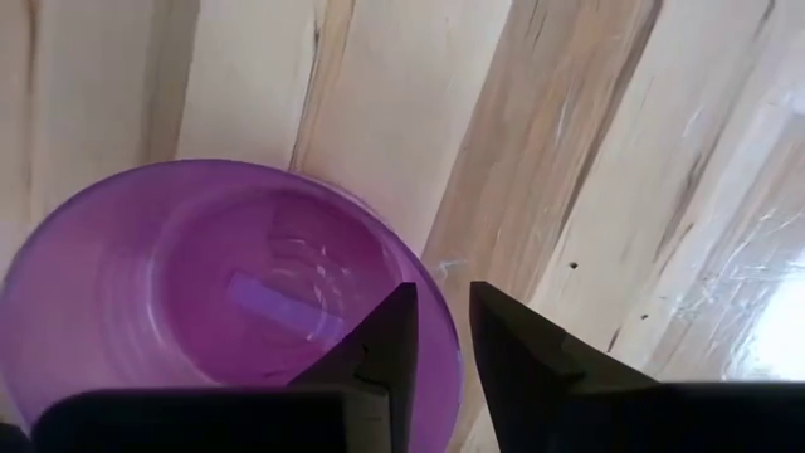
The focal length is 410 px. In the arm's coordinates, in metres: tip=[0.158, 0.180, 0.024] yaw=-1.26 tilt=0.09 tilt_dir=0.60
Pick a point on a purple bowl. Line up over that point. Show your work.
Purple bowl: pixel (208, 268)
Spot straight below the gripper: (439, 250)
Gap right in the image ≈ -0.082 m
Gap up in the image ≈ -0.005 m
Image right, in the arm's axes = (cos(yaw), sin(yaw)) = (cos(-1.26), sin(-1.26)) = (0.306, -0.952)
Image up, in the arm's axes = (-sin(yaw), cos(yaw)) = (0.952, 0.306)
Move = gap right × image right + gap up × image up = -0.082 × (0.306, -0.952) + (-0.005) × (0.952, 0.306) = (-0.030, 0.077) m
Target = tip + move = (0.158, 0.180) + (-0.030, 0.077) = (0.128, 0.257) m
Length of the move = √((-0.030)² + 0.077²) = 0.083 m
Lined up to begin with (within 0.02 m)? 0.083 ≥ 0.02, so no
